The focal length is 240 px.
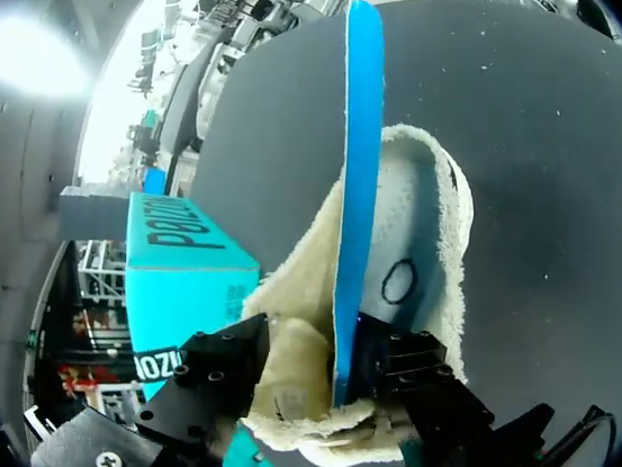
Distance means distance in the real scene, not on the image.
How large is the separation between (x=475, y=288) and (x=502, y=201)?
5.6 centimetres

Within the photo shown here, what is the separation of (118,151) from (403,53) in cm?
536.7

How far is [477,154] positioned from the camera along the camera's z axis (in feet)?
0.40

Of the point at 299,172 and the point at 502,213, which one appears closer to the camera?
the point at 502,213

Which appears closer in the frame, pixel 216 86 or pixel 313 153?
pixel 313 153

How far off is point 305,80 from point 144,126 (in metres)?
4.99

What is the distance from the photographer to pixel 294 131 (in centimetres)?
25.7

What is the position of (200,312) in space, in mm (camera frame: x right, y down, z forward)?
(-123, 88, 235)

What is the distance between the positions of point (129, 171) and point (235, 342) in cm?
546.0

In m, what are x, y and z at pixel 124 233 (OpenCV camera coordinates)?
(-1.317, 0.000, 1.298)

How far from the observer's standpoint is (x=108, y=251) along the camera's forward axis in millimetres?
3162

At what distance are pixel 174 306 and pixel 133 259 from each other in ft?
0.22

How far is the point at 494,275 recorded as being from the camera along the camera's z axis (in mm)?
110

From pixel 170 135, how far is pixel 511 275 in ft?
4.93

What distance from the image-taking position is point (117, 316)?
3.04 meters

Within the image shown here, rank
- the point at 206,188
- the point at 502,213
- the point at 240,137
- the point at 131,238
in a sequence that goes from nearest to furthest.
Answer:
the point at 502,213, the point at 131,238, the point at 240,137, the point at 206,188

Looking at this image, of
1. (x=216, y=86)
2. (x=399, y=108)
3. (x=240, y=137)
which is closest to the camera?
(x=399, y=108)

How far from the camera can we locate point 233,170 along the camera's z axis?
36.3 centimetres

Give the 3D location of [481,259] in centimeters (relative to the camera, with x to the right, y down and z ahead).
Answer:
(10.4, 1.6, 11.7)

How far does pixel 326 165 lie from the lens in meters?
0.22

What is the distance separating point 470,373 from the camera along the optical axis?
10.9 cm

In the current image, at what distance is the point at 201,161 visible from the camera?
50.2 centimetres
